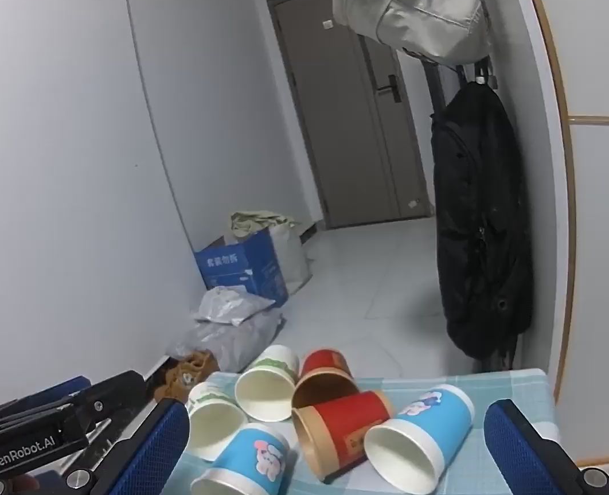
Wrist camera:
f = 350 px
Q: Please give distance of point column 422, row 435 from the blue cups near column 249, row 468. [centimetres]
A: 13.3 cm
Q: Camera-to-point column 84, row 132 range (centimetres)?
A: 107.7 cm
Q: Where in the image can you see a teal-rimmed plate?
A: Not visible
Q: Find a red cup and give the pixel.
A: column 344, row 434
Q: Could you estimate how far the small table near column 519, row 388 is from the camera (centimetres)?
A: 28.3 cm
Q: How far does the camera sit from point column 187, row 265 (centimetres)?
A: 151.3 cm
